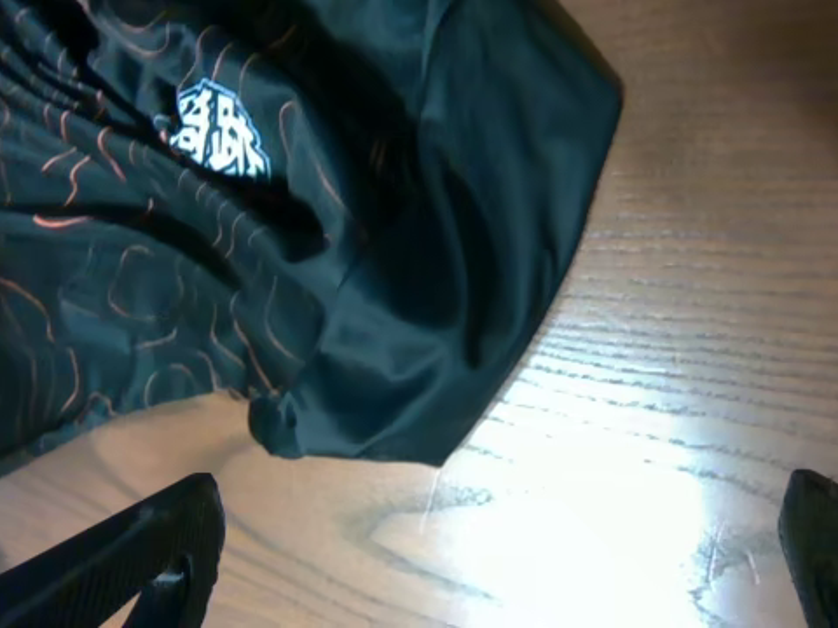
Is the logo's pixel x-coordinate less than half the image width?
Options: yes | no
Answer:
yes
Shifting the gripper to the camera's left: is that moving closer to the logo?
Options: no | yes
Answer:
yes
Suppose a toy car drives from the cloth at (x=271, y=184) straight to the photo's right side. Does it have to cross the middle of the photo?
Options: no | yes
Answer:
yes
